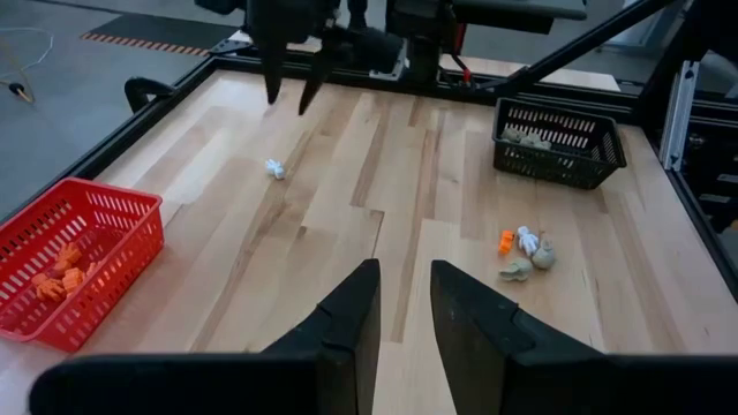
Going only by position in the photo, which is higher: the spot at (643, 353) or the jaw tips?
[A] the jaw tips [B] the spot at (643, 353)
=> [A]
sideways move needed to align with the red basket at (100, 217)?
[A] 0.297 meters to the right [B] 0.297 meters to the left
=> [B]
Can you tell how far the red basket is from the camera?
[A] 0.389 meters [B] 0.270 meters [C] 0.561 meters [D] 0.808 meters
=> [A]
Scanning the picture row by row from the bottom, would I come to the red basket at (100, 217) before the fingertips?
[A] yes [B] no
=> [B]
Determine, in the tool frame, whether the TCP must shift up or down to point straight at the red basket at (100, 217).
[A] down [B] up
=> [A]
